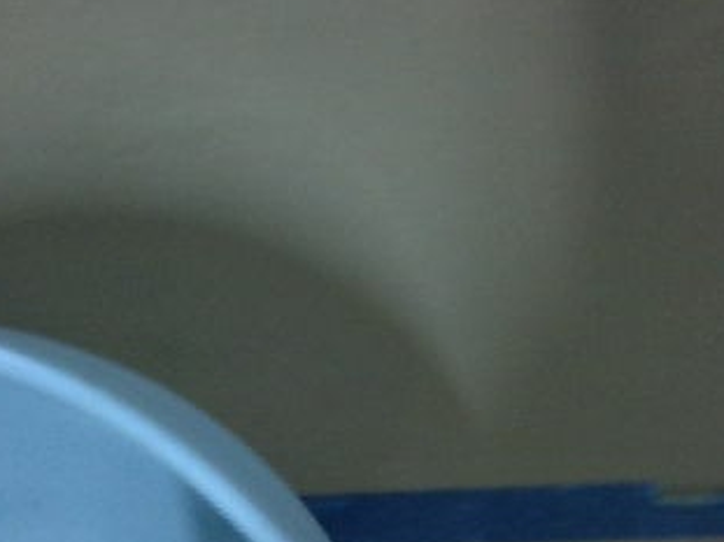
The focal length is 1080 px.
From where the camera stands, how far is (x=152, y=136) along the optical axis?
0.171m

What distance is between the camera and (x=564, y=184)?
169 mm

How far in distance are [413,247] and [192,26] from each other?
0.048 m

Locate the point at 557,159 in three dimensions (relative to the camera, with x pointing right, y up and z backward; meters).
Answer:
(0.030, 0.017, -0.168)

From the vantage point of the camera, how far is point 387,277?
0.563ft

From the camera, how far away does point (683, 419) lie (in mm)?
172

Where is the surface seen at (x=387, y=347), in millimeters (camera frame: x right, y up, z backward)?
(4, -12, -173)

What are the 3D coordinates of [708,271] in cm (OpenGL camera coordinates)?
(5.3, 0.0, -16.9)

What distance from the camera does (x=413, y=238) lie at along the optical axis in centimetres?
17.1

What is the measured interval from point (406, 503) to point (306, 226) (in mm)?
48

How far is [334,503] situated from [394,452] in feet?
0.044

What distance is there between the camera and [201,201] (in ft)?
0.563

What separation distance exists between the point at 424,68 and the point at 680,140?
0.131 feet

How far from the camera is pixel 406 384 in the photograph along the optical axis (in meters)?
0.174

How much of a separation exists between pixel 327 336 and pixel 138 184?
3.8cm

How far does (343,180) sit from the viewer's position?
170 mm

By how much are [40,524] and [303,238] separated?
6.1 cm

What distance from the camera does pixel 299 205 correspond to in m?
0.171
